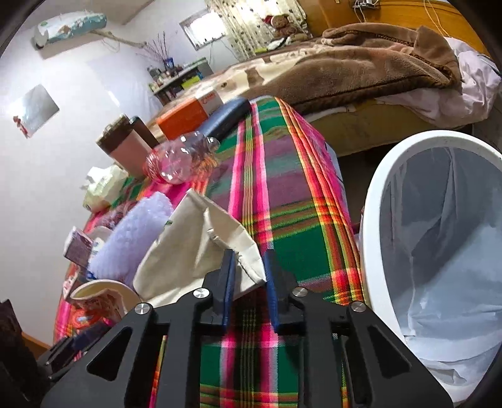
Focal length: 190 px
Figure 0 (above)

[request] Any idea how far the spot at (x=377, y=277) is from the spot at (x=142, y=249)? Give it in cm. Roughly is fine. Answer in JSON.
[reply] {"answer_cm": 16}
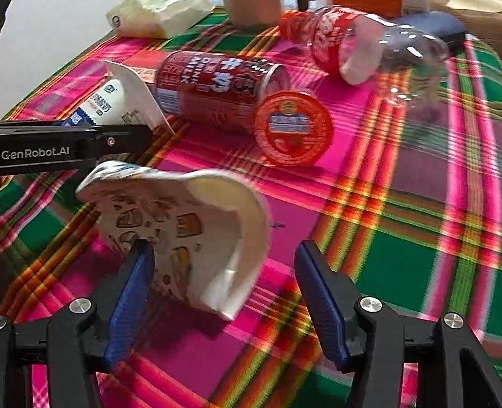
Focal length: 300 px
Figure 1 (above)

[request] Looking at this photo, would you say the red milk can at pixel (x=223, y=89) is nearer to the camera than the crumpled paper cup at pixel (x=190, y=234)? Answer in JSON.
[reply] {"answer": false}
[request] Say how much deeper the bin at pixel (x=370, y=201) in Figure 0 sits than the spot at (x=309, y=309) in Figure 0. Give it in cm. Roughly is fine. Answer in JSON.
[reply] {"answer_cm": 5}
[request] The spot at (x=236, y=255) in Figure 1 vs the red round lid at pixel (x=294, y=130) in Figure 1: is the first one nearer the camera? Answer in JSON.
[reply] {"answer": true}
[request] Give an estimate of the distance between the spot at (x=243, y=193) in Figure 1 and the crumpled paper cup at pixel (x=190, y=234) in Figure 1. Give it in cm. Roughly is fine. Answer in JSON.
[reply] {"answer_cm": 3}
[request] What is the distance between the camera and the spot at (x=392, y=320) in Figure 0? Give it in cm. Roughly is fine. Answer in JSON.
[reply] {"answer_cm": 7}
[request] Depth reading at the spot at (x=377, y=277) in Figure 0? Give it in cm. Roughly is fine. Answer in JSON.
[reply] {"answer_cm": 9}
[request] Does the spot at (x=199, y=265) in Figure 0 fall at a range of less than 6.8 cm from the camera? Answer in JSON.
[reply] {"answer": false}
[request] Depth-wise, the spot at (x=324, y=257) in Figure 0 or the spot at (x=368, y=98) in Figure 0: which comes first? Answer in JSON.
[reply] {"answer": "spot at (x=324, y=257) in Figure 0"}
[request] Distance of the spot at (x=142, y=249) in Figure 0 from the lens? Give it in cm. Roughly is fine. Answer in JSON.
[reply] {"answer_cm": 13}
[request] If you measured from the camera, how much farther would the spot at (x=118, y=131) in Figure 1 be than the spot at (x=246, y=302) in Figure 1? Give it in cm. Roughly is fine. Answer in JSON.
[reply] {"answer_cm": 2}
